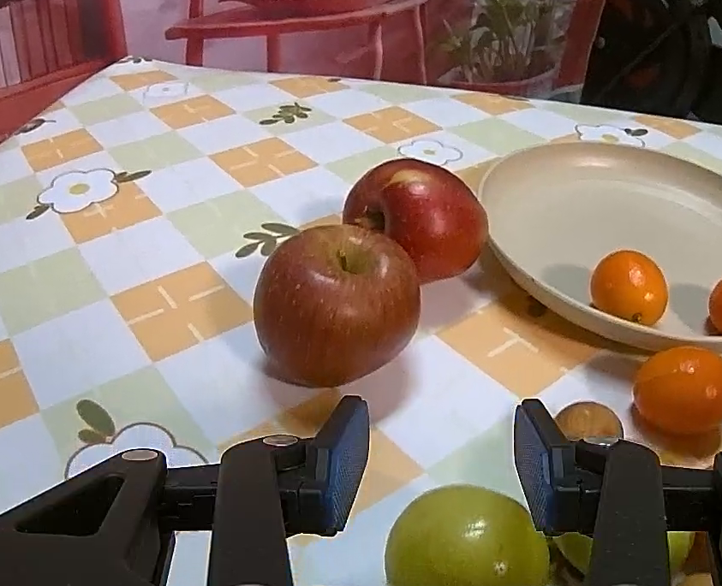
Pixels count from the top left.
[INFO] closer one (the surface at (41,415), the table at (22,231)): The surface at (41,415)
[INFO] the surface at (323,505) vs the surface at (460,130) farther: The surface at (460,130)
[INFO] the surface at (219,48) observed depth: 34 in
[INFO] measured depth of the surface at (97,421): 10 in
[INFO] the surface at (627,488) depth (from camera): 3 in
